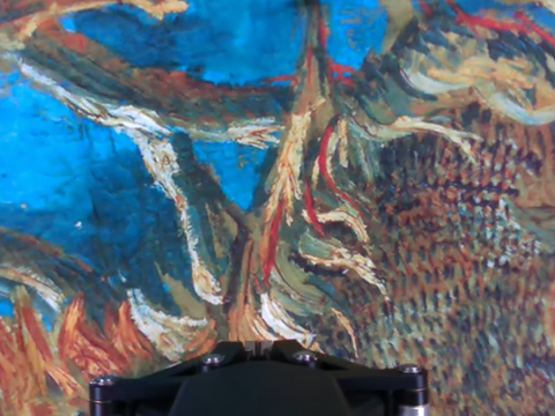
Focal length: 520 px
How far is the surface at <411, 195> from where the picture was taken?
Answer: approx. 34.2 cm
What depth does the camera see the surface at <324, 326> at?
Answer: approx. 34.2 cm
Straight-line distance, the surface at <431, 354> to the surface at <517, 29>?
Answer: approx. 21.8 cm
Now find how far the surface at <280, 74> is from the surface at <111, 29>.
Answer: approx. 10.8 cm
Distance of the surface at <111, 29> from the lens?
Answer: approx. 32.4 cm
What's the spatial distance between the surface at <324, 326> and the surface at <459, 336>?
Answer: approx. 9.1 cm
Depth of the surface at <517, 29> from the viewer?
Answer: approx. 34.3 cm
